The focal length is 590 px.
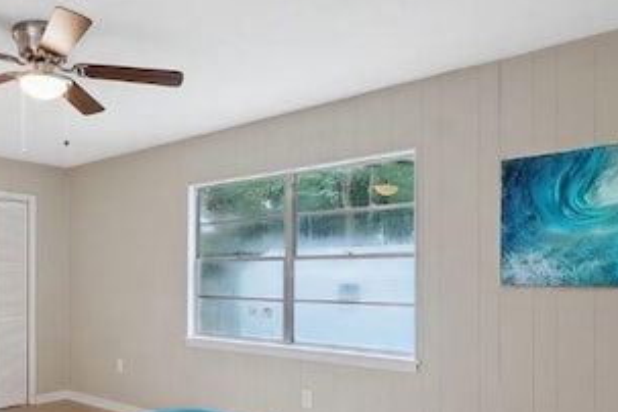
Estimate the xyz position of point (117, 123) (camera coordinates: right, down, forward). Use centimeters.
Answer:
(-149, -63, 444)

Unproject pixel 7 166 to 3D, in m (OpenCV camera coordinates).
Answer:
(-2.97, -0.40, 5.43)

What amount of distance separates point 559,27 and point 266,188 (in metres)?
2.23

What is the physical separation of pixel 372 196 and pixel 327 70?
3.15ft

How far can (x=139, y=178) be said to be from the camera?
5.37 meters

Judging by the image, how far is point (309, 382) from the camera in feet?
13.6

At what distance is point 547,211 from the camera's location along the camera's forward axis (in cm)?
339

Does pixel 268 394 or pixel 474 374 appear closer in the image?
pixel 474 374

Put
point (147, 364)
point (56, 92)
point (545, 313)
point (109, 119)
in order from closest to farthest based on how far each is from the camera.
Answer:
point (56, 92)
point (545, 313)
point (109, 119)
point (147, 364)

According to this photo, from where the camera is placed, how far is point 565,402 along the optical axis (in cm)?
323

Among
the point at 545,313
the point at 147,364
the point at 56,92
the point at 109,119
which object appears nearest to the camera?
the point at 56,92

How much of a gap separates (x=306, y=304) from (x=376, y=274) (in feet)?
2.00

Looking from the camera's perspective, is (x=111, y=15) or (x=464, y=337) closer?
(x=111, y=15)

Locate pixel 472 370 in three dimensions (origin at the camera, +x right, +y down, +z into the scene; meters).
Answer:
(0.91, 0.96, 3.52)

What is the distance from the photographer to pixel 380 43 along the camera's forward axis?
129 inches

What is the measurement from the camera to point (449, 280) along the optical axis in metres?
3.67

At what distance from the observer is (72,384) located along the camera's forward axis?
5717 mm

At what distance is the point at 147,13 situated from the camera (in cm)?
272

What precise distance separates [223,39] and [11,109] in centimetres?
188

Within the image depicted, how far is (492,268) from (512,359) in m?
0.51

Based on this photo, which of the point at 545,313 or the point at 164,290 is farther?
the point at 164,290

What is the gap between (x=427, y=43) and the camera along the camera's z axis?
10.9 ft

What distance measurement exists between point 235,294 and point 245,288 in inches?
4.8
